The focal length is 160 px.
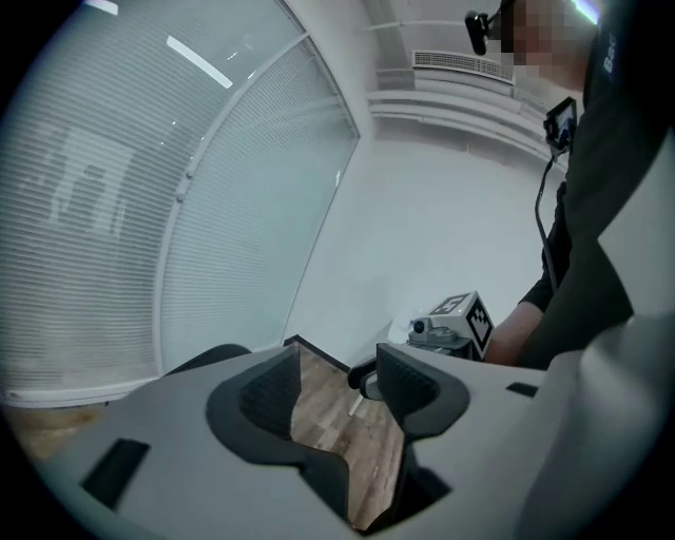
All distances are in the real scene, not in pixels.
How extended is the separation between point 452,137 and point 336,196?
150.6cm

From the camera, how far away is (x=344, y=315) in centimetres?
152.9

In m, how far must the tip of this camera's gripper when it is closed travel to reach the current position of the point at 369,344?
1.55

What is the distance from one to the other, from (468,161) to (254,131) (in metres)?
1.94

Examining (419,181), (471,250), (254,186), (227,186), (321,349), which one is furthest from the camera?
(321,349)

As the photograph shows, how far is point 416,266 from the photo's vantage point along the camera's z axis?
4.453 ft

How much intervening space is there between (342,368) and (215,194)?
179.9 centimetres

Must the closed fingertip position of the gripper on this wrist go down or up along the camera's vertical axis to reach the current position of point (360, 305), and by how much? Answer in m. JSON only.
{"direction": "down", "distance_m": 0.294}

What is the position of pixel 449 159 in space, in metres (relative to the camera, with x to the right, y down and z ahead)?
(1.147, -1.136, 1.260)

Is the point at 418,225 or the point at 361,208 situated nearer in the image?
the point at 418,225

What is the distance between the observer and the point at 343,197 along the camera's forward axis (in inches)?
60.59

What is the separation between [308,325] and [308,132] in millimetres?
1713

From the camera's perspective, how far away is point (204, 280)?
27.46 inches

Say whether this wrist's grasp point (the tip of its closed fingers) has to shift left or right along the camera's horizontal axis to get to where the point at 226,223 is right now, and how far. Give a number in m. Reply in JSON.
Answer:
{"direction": "left", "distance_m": 0.600}

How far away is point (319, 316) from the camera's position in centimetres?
159.3

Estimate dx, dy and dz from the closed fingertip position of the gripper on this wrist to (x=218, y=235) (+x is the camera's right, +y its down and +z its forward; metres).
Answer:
(-0.631, -0.227, 0.594)

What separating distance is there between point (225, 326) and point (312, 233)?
1021mm

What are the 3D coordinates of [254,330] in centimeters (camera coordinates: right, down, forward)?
(-68.6, 50.2, 116.3)

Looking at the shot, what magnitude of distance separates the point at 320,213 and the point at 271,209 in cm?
54.2

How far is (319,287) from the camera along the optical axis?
1590 millimetres

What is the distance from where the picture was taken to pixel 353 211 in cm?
151.0

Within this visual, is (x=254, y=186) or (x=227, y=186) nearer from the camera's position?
(x=227, y=186)

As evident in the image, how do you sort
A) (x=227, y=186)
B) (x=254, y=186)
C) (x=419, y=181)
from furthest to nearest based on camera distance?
(x=419, y=181) → (x=254, y=186) → (x=227, y=186)

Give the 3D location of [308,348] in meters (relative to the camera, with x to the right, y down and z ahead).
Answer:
(-0.336, 0.878, 1.633)

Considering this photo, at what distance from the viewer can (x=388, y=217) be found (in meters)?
1.42

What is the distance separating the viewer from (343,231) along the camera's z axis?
1532mm

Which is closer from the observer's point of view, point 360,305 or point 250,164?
point 250,164
